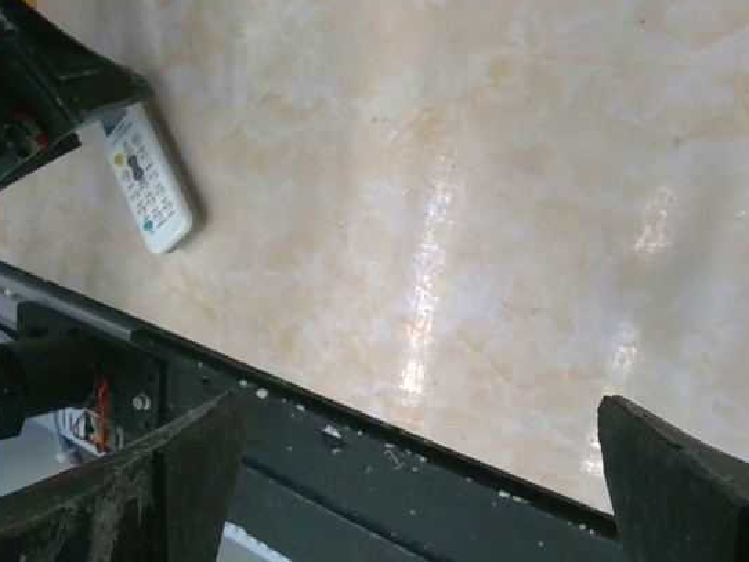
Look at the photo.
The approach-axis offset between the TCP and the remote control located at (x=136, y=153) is 27.4 cm.
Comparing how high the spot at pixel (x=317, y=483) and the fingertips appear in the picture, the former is lower.
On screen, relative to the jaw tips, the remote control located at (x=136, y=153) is higher.
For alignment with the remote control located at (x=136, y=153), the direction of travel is left.
